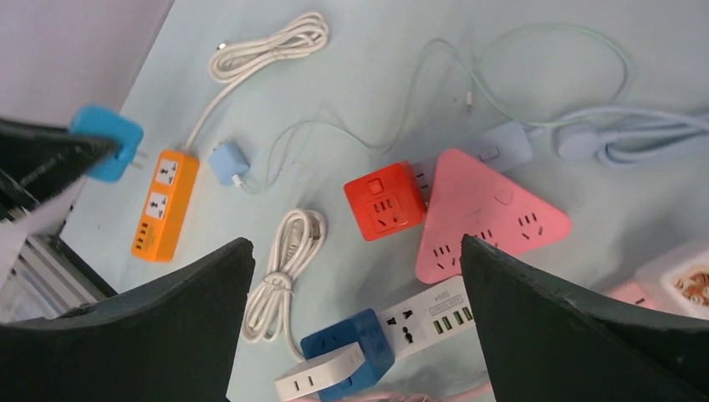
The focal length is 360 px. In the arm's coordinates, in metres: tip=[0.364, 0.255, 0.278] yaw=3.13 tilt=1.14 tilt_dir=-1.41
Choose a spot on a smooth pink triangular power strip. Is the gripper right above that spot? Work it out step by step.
Smooth pink triangular power strip: pixel (481, 207)
Spot straight below the gripper: (440, 267)
Error right in the picture ≈ 0.043 m
Error up in the picture ≈ 0.054 m
Picture right, in the arm's axes = (cos(yaw), sin(yaw)) = (cos(3.13), sin(3.13)) = (-1.000, 0.012)
Picture up, in the arm's axes = (-sin(yaw), cos(yaw)) = (-0.012, -1.000)
Move = error right × picture right + error up × picture up = 0.043 × (-1.000, 0.012) + 0.054 × (-0.012, -1.000) = (-0.044, -0.053) m
Target = tip + move = (0.364, 0.255) + (-0.044, -0.053) = (0.320, 0.202) m
Distance to move = √((-0.044)² + (-0.053)²) = 0.069 m
Lined up (within 0.02 m)? 0.069 ≥ 0.02, so no
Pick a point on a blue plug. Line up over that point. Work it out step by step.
Blue plug: pixel (97, 121)
Spot straight below the gripper: (440, 267)
Error right in the picture ≈ -0.278 m
Error up in the picture ≈ 0.129 m
Picture right, in the arm's axes = (cos(yaw), sin(yaw)) = (cos(3.13), sin(3.13)) = (-1.000, 0.012)
Picture up, in the arm's axes = (-sin(yaw), cos(yaw)) = (-0.012, -1.000)
Move = error right × picture right + error up × picture up = -0.278 × (-1.000, 0.012) + 0.129 × (-0.012, -1.000) = (0.276, -0.132) m
Target = tip + move = (0.364, 0.255) + (0.276, -0.132) = (0.640, 0.123) m
Distance to move = √(0.276² + (-0.132)²) = 0.306 m
Lined up before moving (within 0.02 m)? 0.306 ≥ 0.02, so no
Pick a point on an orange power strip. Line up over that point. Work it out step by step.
Orange power strip: pixel (178, 165)
Spot straight below the gripper: (440, 267)
Error right in the picture ≈ -0.358 m
Error up in the picture ≈ 0.149 m
Picture right, in the arm's axes = (cos(yaw), sin(yaw)) = (cos(3.13), sin(3.13)) = (-1.000, 0.012)
Picture up, in the arm's axes = (-sin(yaw), cos(yaw)) = (-0.012, -1.000)
Move = error right × picture right + error up × picture up = -0.358 × (-1.000, 0.012) + 0.149 × (-0.012, -1.000) = (0.356, -0.153) m
Target = tip + move = (0.364, 0.255) + (0.356, -0.153) = (0.720, 0.102) m
Distance to move = √(0.356² + (-0.153)²) = 0.387 m
Lined up before moving (within 0.02 m)? 0.387 ≥ 0.02, so no
